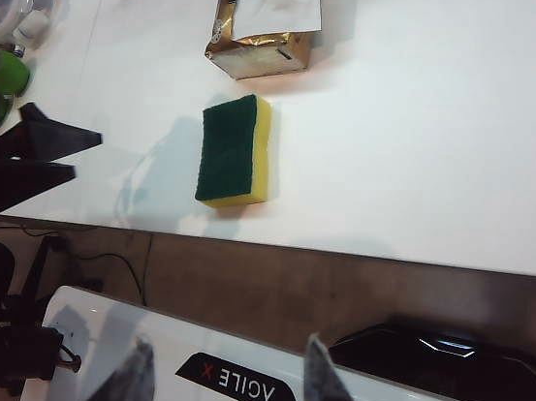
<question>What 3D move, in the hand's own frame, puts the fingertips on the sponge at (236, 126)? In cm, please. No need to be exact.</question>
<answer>The fingertips will meet the sponge at (236, 126) after a gripper-frame move of 4 centimetres left, 11 centimetres down and 34 centimetres forward.</answer>
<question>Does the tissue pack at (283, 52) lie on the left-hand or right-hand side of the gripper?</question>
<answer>I'm going with right.</answer>
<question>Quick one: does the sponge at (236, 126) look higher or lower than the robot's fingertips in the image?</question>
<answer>In the image, the sponge at (236, 126) appears higher than the robot's fingertips.</answer>
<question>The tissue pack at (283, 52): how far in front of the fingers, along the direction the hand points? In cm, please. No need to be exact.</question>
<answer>About 35 centimetres, forward only.</answer>
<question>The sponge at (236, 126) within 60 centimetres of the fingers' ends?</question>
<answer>yep</answer>
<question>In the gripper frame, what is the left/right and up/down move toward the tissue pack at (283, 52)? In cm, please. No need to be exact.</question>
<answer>Go 1 centimetre to the right and 4 centimetres down.</answer>
